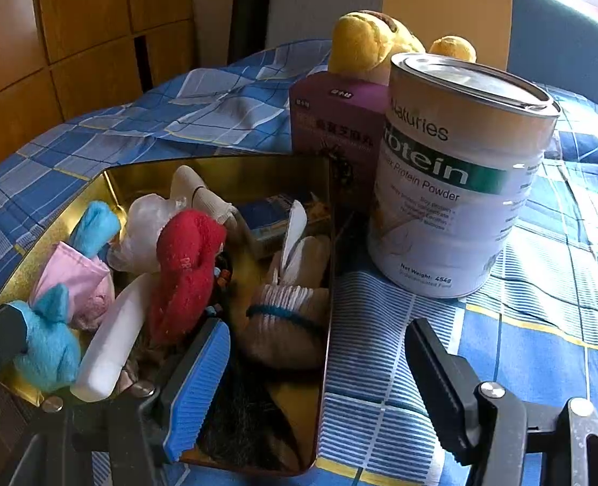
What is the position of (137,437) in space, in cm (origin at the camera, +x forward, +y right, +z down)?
(5.7, -3.6, 4.3)

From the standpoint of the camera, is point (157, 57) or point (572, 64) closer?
point (572, 64)

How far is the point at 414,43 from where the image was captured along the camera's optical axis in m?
0.28

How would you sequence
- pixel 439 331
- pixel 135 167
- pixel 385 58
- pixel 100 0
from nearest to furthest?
pixel 439 331
pixel 385 58
pixel 135 167
pixel 100 0

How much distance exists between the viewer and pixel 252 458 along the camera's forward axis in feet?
0.53

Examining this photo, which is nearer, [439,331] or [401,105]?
[401,105]

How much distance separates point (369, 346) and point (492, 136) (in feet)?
0.51

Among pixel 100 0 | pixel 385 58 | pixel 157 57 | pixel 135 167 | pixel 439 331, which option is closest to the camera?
pixel 439 331

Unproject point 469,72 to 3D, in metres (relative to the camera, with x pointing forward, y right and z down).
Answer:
(0.195, 0.124, -0.125)

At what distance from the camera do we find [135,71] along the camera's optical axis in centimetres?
101.3

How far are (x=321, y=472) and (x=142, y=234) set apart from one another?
8.85 inches

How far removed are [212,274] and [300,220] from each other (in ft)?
0.25

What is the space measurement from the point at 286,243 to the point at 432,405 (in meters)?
0.15

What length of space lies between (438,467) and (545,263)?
0.24 meters

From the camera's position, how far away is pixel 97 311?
0.23 metres

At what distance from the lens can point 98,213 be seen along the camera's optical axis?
0.732 feet

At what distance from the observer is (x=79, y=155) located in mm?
513

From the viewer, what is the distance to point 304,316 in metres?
0.19

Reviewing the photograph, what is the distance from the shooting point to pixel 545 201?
0.35m

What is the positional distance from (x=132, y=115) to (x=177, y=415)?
0.73 m

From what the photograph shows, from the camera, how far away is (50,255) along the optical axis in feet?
0.65

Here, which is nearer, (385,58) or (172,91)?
(385,58)

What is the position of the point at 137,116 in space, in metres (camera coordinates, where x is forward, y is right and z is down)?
(0.623, -0.356, -0.271)
